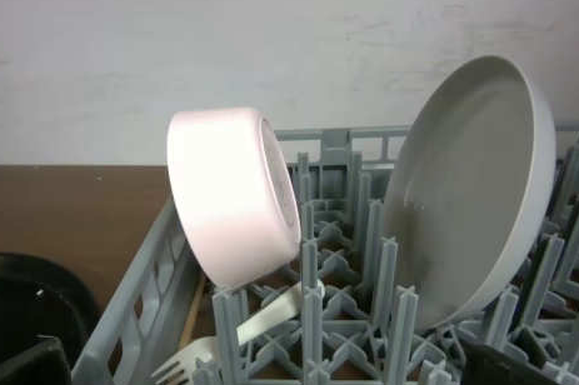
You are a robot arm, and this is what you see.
Does the white bowl seen at (x=233, y=196) appear on the right-hand side relative to the gripper? Answer yes or no.
No.
How far forward must the end effector still travel before its fingertips draw level with the white bowl seen at (x=233, y=196) in centimeters?
12.8
Figure out the distance from the fingertips to the white plate seen at (x=478, y=190). In centimeters, please.
20.7
